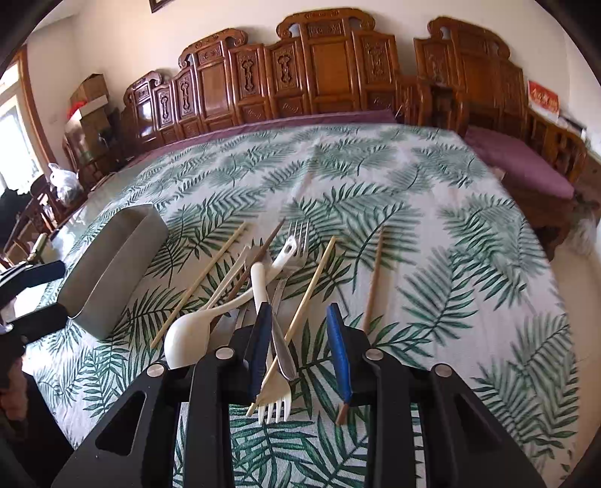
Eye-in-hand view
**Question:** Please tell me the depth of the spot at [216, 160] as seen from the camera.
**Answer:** 49.8 centimetres

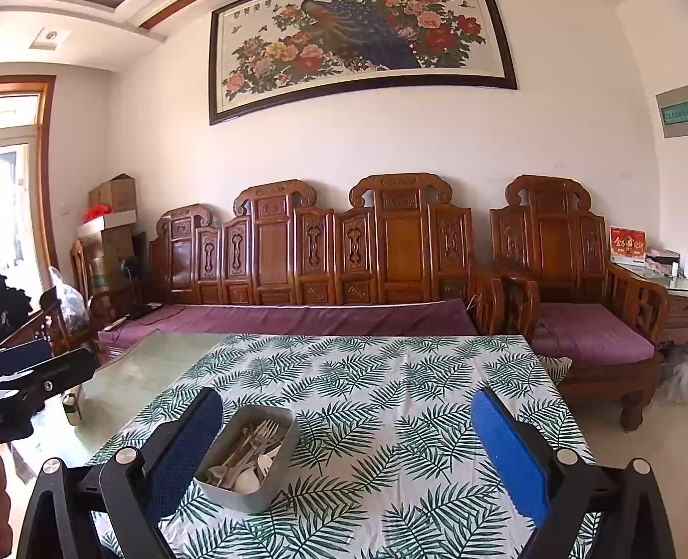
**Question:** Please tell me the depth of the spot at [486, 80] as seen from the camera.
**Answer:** 125.1 centimetres

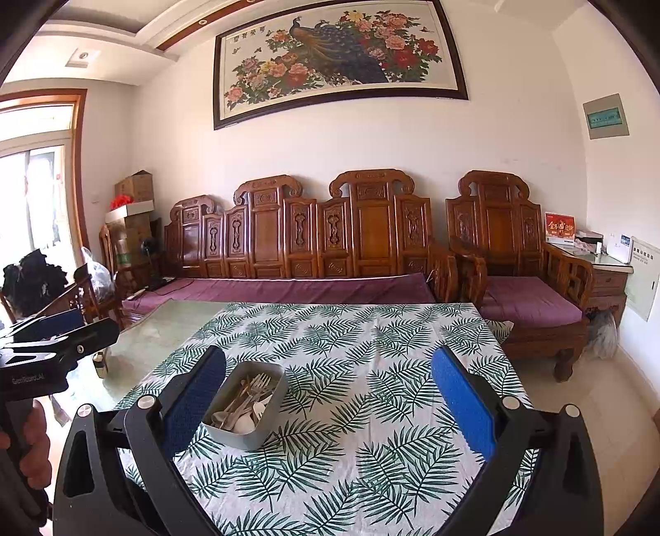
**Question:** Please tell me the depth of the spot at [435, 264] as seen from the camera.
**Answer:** 120.9 centimetres

